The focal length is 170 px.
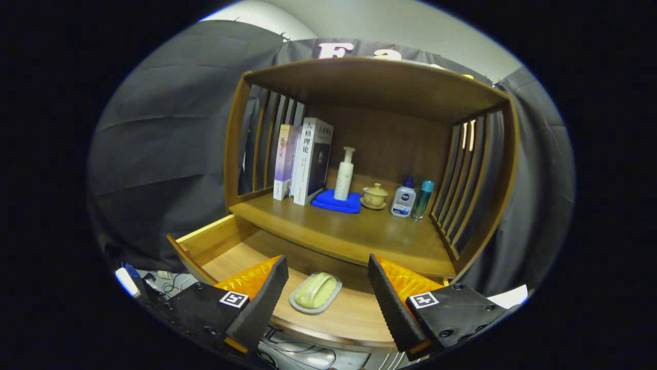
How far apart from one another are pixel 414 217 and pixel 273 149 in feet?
1.595

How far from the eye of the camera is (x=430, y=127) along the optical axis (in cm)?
45.4

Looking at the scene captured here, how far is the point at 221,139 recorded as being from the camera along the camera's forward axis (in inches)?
29.32

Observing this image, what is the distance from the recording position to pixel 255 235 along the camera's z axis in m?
0.434

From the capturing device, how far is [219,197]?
2.667ft

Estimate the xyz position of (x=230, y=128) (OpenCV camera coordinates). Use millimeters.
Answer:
(-224, -161, 298)

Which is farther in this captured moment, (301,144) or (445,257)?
(301,144)

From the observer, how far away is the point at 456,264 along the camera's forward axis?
0.229 m

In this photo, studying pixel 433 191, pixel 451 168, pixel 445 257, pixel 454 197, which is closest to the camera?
pixel 445 257

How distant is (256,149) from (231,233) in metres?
0.256

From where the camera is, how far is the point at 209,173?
737 millimetres

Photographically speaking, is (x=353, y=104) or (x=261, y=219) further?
(x=353, y=104)

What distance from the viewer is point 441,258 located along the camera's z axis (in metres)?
0.267

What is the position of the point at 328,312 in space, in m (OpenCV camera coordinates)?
(-0.007, 0.262, 0.241)

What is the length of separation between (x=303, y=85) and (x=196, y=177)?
2.487 ft

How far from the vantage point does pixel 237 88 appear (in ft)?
0.883

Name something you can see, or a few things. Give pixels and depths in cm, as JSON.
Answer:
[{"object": "small lidded cup", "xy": [375, 196], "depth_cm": 47.7}, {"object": "countertop", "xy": [349, 230], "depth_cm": 35.7}, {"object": "teal bottle", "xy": [423, 200], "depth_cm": 44.1}, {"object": "white pump bottle", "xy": [345, 175], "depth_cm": 48.7}, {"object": "blue cloth", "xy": [336, 204], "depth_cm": 45.6}, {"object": "grey oval dish", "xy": [315, 292], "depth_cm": 25.2}]

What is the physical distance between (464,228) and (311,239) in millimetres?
337
